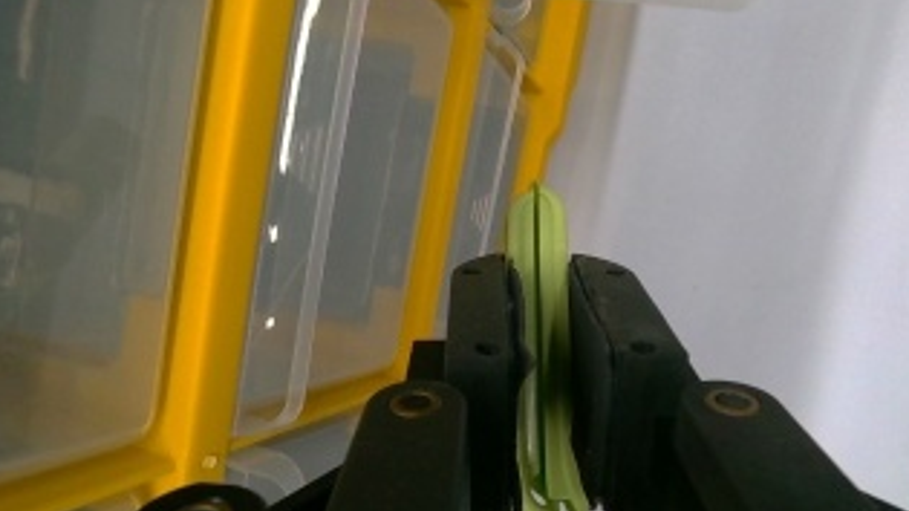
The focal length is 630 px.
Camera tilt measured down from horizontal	69°
